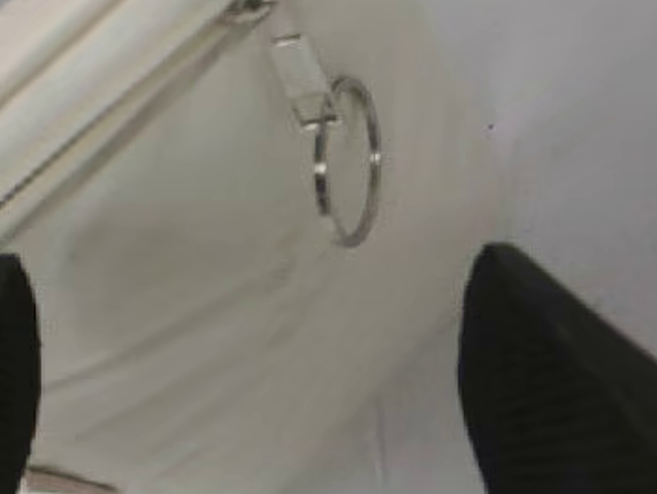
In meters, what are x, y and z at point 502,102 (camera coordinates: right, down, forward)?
(0.050, -0.042, 0.266)

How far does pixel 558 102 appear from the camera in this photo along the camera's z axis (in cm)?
25.9

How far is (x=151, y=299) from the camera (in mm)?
157

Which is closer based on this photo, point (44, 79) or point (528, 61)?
point (44, 79)

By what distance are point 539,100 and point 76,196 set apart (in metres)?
0.165

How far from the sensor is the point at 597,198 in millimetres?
241

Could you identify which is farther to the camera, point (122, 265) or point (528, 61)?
point (528, 61)

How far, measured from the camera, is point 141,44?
0.398ft

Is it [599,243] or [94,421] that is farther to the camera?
[599,243]

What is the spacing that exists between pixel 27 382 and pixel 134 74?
0.140 feet

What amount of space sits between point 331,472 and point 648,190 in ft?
0.343

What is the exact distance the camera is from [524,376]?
10.2 cm

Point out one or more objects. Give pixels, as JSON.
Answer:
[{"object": "metal ring", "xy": [342, 160]}]

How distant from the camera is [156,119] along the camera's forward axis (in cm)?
13.4

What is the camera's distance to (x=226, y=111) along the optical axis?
145 mm

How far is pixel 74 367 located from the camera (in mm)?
156

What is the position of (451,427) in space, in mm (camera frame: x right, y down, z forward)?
(28, 41, 223)
